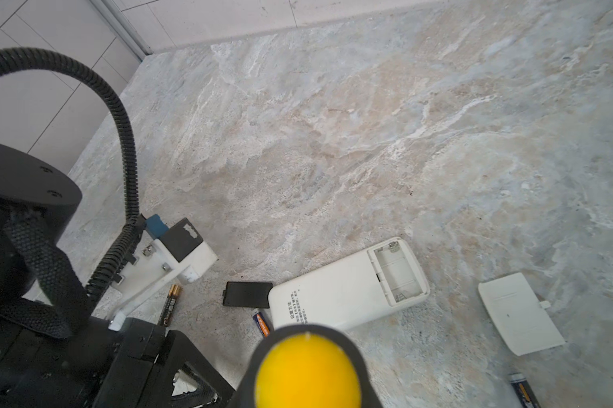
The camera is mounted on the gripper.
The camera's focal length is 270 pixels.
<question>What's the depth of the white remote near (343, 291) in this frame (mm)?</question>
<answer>230 mm.</answer>
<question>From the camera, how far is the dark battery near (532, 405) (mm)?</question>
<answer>170 mm.</answer>
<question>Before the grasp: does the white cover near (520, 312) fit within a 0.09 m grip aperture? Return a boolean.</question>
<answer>True</answer>
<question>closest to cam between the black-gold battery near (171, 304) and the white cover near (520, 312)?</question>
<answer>The white cover.</answer>
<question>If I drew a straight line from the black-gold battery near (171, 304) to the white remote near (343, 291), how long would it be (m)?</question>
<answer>0.193 m.</answer>
